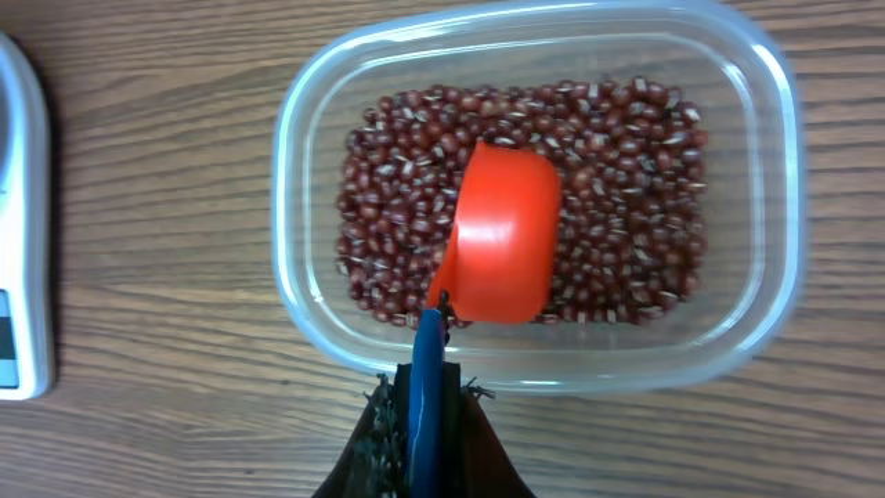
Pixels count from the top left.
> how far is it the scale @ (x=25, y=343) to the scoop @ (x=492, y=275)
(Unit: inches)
Around 10.4 in.
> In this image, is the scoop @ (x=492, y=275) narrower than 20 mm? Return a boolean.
false
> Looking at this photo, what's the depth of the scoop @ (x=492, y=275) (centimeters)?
13.5 cm or so.
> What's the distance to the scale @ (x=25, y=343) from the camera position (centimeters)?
The camera is 24.0 cm from the scale @ (x=25, y=343).
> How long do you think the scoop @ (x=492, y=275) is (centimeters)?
I make the scoop @ (x=492, y=275) about 5.6 cm.
